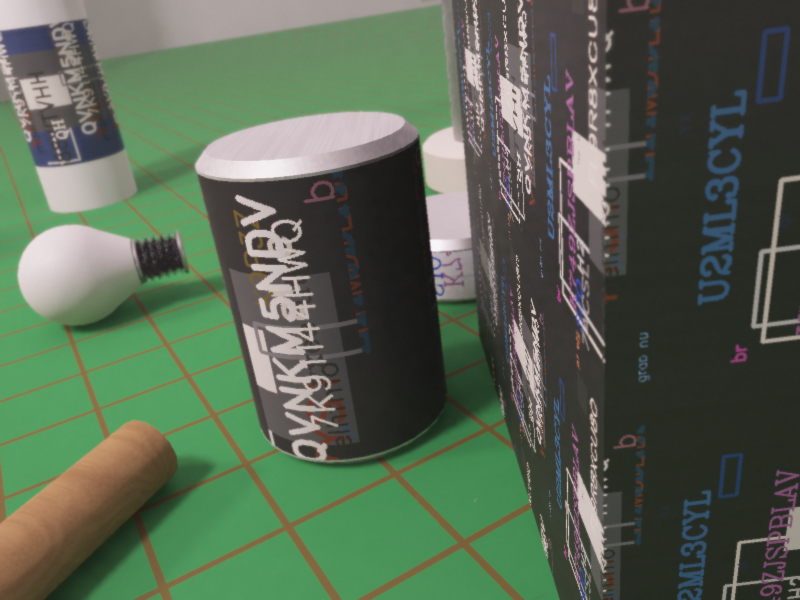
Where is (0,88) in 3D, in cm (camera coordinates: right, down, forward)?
(-85.6, -45.3, 149.2)

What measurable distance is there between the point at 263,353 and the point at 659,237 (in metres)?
0.157

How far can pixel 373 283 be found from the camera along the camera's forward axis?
0.713ft

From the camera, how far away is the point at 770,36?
0.295 feet

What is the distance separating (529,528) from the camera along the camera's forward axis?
209mm

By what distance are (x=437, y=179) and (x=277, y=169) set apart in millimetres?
323

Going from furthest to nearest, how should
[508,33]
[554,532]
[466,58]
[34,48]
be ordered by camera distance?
[34,48] > [466,58] > [554,532] > [508,33]

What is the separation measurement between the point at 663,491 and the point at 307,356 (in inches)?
5.05

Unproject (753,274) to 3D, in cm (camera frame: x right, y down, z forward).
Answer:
(5.3, -0.4, 10.4)

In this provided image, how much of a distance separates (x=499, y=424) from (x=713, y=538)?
0.432ft

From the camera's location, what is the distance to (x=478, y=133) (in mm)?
228

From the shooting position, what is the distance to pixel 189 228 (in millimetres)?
522

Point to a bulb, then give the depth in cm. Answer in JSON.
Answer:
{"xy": [92, 271], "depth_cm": 35.8}

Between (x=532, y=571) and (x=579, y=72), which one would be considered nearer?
(x=579, y=72)

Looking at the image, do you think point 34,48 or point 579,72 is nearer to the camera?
point 579,72

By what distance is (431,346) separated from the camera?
24.6 cm

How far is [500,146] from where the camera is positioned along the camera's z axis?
0.611 ft

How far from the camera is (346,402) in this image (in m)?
0.231
